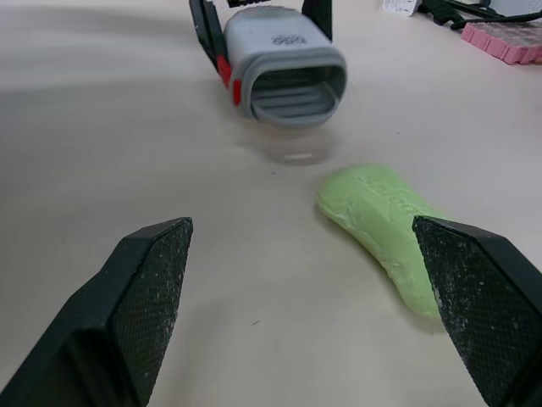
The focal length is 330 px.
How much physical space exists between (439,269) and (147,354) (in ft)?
0.248

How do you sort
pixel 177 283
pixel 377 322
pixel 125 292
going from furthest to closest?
pixel 377 322 → pixel 177 283 → pixel 125 292

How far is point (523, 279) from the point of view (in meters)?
0.063

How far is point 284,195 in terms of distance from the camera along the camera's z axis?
19.1cm

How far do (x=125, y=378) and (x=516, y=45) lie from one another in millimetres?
491

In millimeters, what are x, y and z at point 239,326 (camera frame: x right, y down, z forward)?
(-13, 45, 123)

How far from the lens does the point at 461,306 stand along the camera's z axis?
0.079 m

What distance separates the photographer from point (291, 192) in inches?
7.62

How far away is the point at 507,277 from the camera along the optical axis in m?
0.064

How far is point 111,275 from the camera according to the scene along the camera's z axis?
65 millimetres

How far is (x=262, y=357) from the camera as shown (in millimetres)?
115

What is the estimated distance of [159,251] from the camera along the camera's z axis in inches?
3.04

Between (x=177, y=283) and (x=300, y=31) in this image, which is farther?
(x=300, y=31)

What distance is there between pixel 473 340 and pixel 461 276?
14 mm

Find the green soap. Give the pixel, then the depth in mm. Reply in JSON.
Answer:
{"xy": [385, 230], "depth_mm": 149}

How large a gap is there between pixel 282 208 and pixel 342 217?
0.116ft

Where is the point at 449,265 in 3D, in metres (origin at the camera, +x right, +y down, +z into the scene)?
(0.045, 0.016, 0.084)

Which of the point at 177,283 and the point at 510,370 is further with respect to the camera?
the point at 177,283
